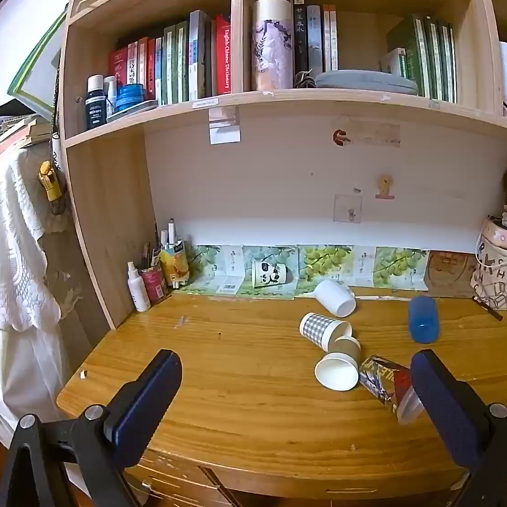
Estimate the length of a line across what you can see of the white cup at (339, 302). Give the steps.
Real size ≈ 10.2 cm
Endpoints: (317, 284), (352, 312)
Size in pixels = √((352 − 317)² + (312 − 284)²) = 45 px
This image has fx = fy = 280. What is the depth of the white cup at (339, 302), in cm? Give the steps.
Depth = focal length × real size / size in pixels = 280 × 10.2 / 45 = 63.5 cm
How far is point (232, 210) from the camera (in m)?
0.715
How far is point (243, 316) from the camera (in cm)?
63.2
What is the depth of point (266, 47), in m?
0.303
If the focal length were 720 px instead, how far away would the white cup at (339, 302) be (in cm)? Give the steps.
Depth = focal length × real size / size in pixels = 720 × 10.2 / 45 = 163.2 cm
